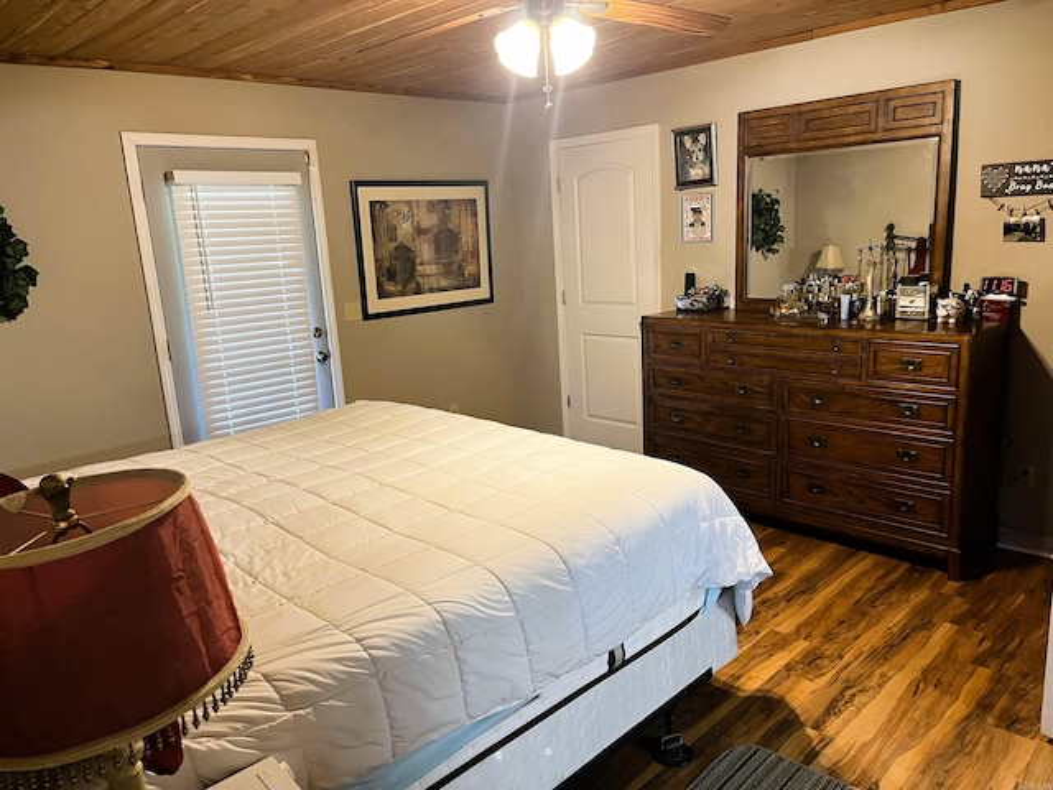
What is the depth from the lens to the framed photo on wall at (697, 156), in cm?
430.9
